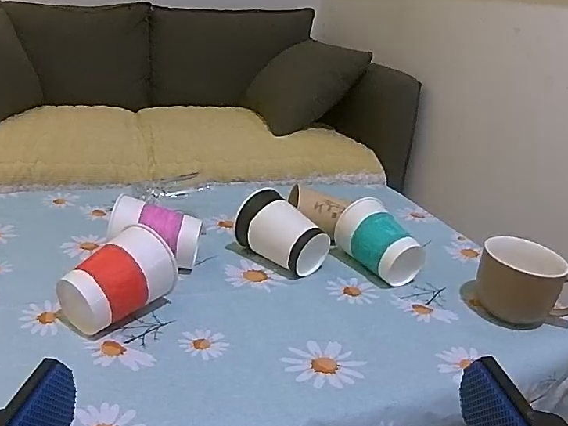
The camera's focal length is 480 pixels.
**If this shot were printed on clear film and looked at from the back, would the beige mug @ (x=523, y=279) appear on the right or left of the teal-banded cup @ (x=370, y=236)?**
left

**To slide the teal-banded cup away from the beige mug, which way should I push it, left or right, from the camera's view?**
left

